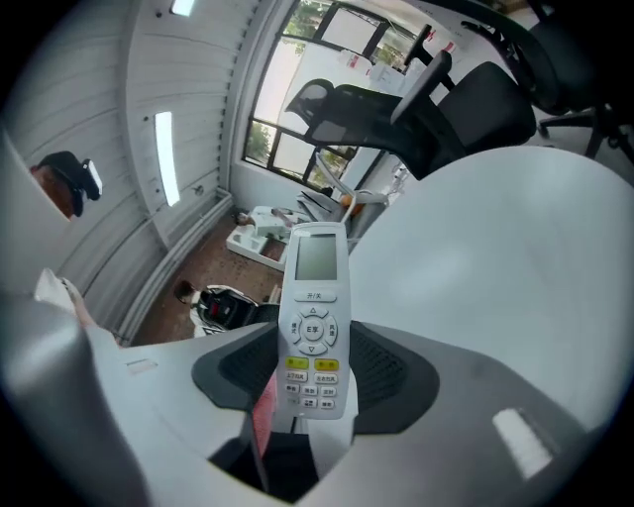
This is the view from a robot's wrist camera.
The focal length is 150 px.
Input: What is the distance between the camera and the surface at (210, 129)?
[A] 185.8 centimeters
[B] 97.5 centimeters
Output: [A]
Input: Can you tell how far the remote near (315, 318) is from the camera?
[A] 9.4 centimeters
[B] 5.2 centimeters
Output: [A]
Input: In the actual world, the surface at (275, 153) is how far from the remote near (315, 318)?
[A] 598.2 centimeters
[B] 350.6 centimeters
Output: [B]
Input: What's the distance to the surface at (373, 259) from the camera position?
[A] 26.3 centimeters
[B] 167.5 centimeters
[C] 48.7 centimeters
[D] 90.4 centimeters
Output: [A]
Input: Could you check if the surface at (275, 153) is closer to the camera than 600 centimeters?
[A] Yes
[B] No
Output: [A]
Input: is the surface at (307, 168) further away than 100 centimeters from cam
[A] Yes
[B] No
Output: [A]
